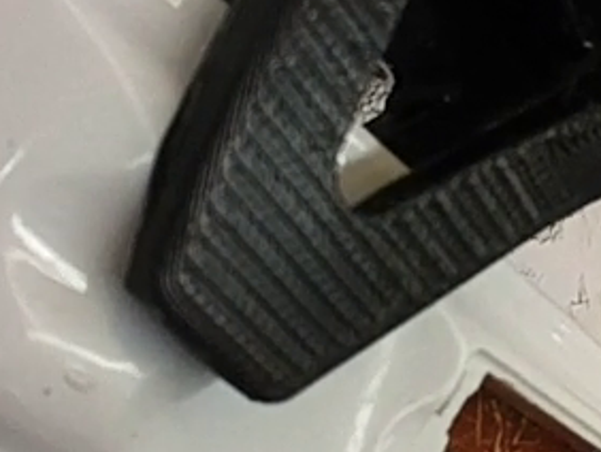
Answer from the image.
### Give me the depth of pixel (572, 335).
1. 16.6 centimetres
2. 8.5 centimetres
2

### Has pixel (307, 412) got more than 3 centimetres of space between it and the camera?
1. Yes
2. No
1

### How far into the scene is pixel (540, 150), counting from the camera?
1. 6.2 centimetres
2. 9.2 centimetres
1

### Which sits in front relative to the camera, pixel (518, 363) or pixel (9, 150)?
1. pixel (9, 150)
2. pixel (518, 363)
1

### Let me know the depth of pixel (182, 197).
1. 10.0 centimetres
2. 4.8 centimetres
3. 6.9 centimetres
2

